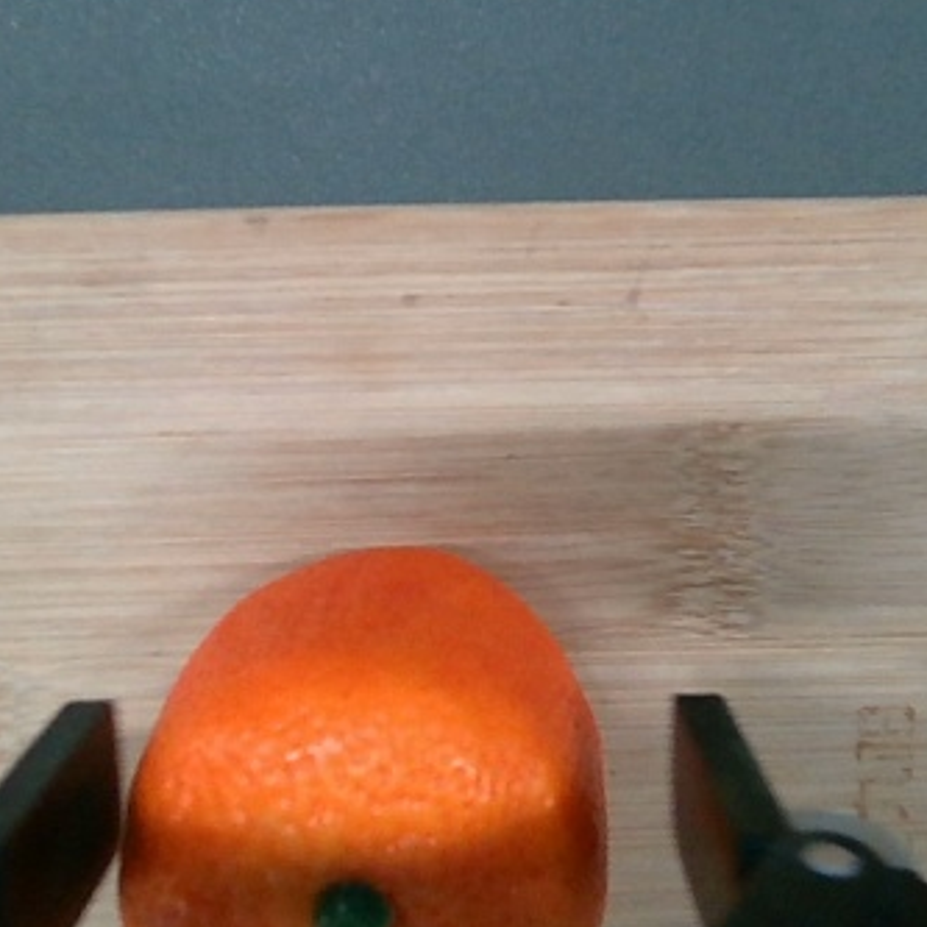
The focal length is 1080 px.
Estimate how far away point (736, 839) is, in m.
0.118
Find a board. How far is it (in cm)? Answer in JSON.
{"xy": [402, 388], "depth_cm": 17.3}
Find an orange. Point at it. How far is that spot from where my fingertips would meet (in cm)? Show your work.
Where the fingertips would meet: pixel (400, 778), depth ≈ 16.4 cm
Orange: pixel (363, 805), depth ≈ 12.3 cm
Ahead = object depth − fingertip depth = 12.3 − 16.4 = -4.1 cm
Right of the fingertips ≈ -0.2 cm
Down from the fingertips ≈ -1.2 cm
Total distance = √(ahead² + right² + down²) = √((-4.1)² + (-0.2)² + (-1.2)²) = 4.3 cm
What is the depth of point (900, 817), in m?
0.185
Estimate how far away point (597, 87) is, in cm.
18.2
